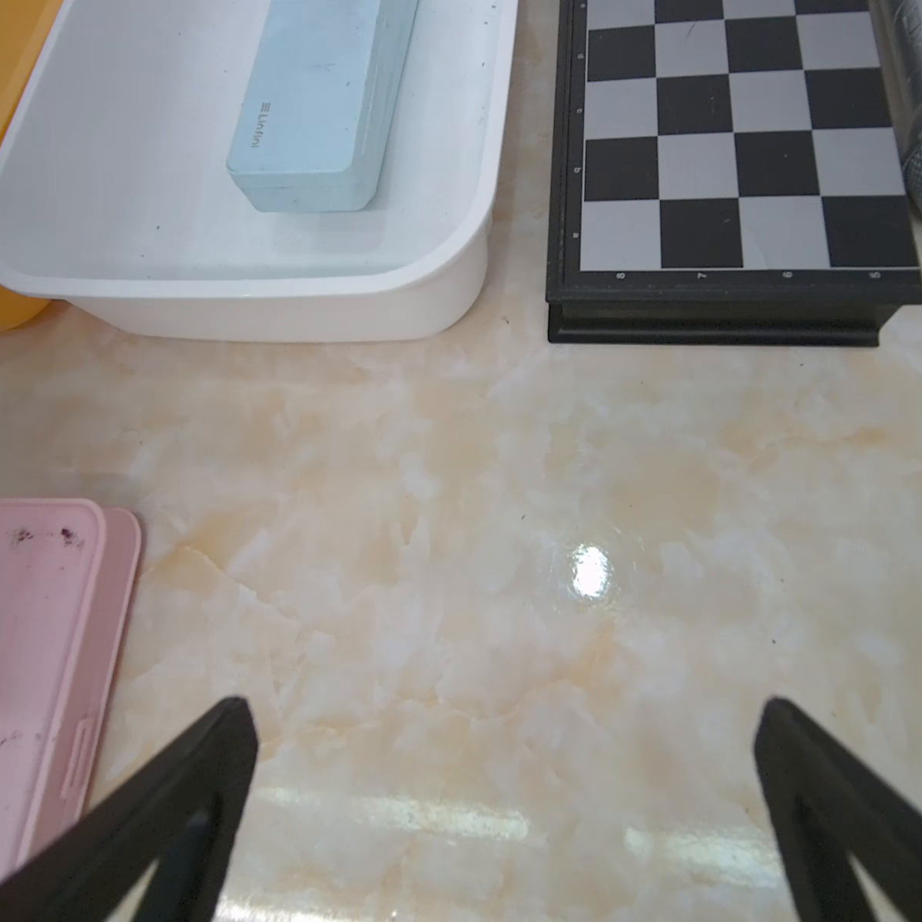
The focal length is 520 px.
Which object is farther from the gripper's fingertips in 3D space, the white bin located at 116,219 or the light blue pencil case located at 305,158?
white bin
down or up in the image to bring the gripper closer to the chessboard located at 731,225?
up
Can you confirm whether the gripper is to the right of the chessboard located at 731,225? Return a boolean.
false
